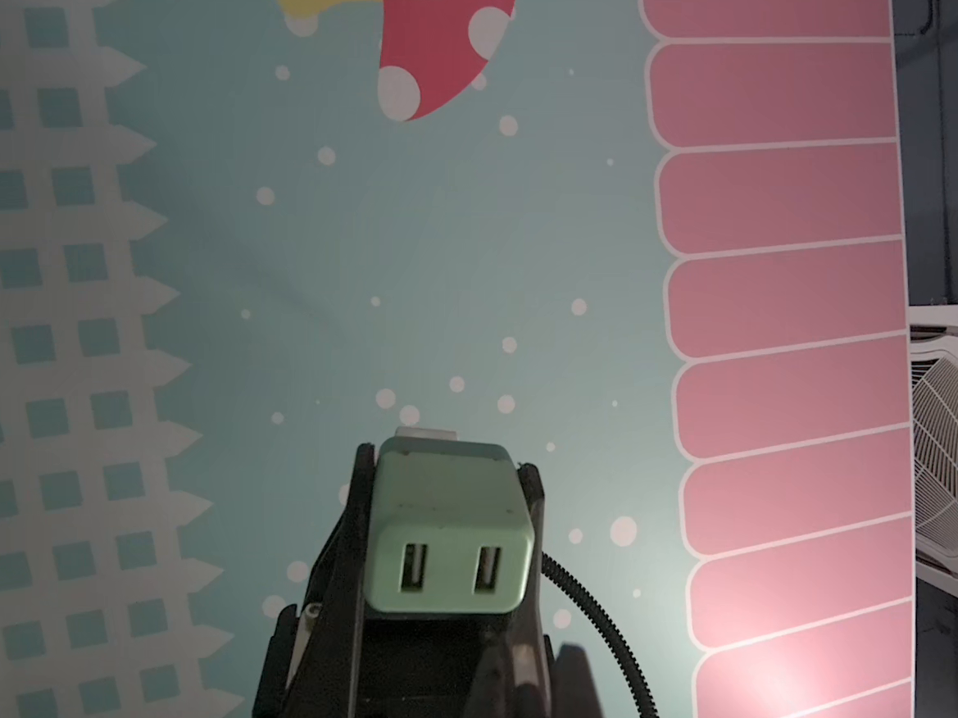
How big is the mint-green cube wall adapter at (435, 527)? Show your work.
Physical size ≈ 4.4 cm
Opposite edges: (370, 523), (533, 534)
Apparent size = sqrt((533 - 370)^2 + (534 - 523)^2) = 163 px
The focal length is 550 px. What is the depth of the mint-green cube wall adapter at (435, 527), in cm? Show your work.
Depth = focal length * physical size / apparent size = 550 * 4.4 / 163 = 14.8 cm
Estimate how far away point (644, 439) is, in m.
0.585
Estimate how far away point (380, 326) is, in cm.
52.5
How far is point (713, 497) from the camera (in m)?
0.606
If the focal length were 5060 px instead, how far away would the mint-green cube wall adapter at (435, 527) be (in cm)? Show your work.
Depth = focal length * physical size / apparent size = 5060 * 4.4 / 163 = 136.6 cm
